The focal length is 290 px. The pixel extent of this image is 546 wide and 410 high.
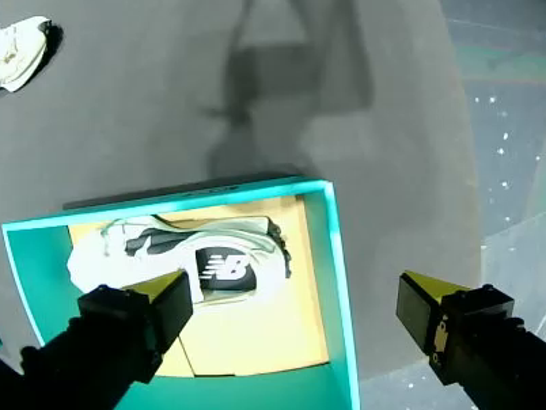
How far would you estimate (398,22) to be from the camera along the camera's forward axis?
340 millimetres

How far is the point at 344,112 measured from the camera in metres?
0.356

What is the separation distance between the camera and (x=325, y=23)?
0.339 m

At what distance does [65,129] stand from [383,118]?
473mm

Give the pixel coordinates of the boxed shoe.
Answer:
[197,257]

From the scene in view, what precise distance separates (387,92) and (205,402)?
1.668 feet

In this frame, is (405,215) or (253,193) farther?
(405,215)

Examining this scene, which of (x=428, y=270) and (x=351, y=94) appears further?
(x=428, y=270)

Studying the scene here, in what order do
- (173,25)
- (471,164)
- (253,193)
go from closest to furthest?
(253,193), (173,25), (471,164)

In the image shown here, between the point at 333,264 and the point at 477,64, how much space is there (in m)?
1.467

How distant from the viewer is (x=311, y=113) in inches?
14.00

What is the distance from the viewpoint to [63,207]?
1.184 feet

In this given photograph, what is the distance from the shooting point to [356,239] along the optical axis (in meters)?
0.378

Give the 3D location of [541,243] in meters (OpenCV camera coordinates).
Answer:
(1.629, 0.308, 1.188)

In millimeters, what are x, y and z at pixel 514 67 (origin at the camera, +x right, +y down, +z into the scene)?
(1354, -752, 1056)

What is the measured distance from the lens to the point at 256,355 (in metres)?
0.386

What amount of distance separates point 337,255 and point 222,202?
0.105m

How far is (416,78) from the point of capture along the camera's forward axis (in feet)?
1.156
